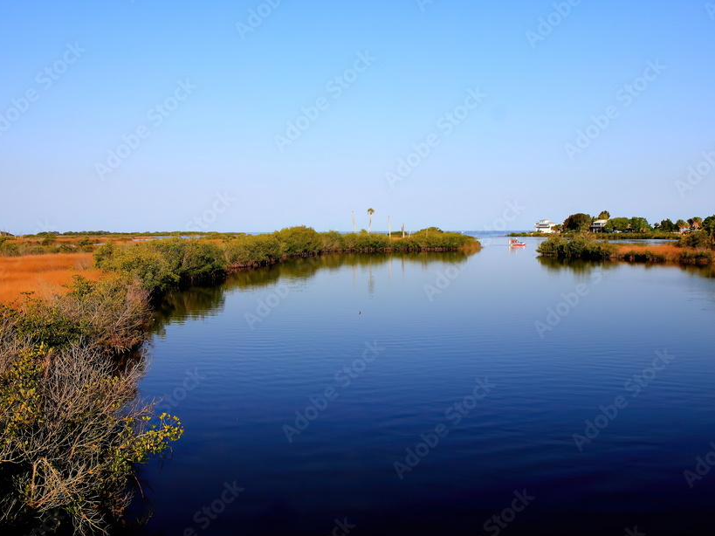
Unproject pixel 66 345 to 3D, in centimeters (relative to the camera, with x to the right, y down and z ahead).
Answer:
(-698, 186, 1344)

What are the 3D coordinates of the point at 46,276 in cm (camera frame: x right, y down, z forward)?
(-1387, 38, 2505)

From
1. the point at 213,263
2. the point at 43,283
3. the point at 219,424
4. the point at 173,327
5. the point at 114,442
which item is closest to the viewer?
the point at 114,442

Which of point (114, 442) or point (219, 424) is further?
point (219, 424)

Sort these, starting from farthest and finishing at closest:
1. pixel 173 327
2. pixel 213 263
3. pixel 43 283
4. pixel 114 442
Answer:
pixel 213 263
pixel 173 327
pixel 43 283
pixel 114 442

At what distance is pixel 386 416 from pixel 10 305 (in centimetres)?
1027

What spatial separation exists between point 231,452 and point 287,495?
7.23ft

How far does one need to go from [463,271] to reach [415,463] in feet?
137

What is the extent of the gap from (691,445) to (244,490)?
340 inches

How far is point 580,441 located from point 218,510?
7067 millimetres

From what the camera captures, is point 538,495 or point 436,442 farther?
point 436,442

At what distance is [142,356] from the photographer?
1871 centimetres

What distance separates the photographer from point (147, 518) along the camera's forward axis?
27.7ft

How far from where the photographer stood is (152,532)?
8.12 m

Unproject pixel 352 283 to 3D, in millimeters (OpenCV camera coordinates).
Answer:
(-370, 1163, 41491)

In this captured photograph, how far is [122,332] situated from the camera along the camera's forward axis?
18282mm

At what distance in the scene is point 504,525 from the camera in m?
8.07

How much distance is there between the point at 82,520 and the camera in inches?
285

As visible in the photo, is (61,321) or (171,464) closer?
(171,464)

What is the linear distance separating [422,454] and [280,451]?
2.77 m

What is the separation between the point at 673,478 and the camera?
9.31 m

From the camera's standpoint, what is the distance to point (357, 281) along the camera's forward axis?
4276 cm

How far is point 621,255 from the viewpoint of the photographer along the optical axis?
6526cm
